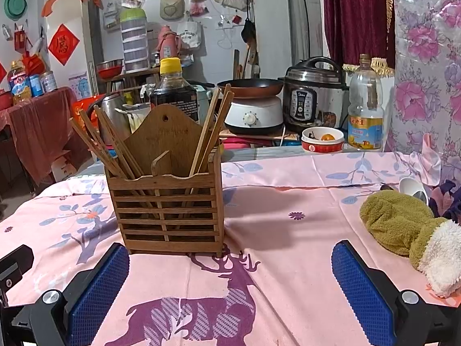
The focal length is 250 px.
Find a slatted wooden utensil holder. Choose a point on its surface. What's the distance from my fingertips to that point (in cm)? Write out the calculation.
Where the fingertips would meet: at (232, 242), depth ≈ 12.9 cm
Slatted wooden utensil holder: at (161, 217), depth ≈ 30.7 cm
Ahead = object depth − fingertip depth = 30.7 − 12.9 = 17.8 cm
Right of the fingertips ≈ -8.9 cm
Down from the fingertips ≈ 1.9 cm
Distance = √(ahead² + right² + down²) = √(17.8² + (-8.9)² + 1.9²) = 20.0 cm
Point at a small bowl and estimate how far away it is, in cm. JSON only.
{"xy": [310, 143], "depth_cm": 61.6}
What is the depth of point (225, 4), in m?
1.96
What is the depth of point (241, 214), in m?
0.41
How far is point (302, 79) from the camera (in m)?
0.84
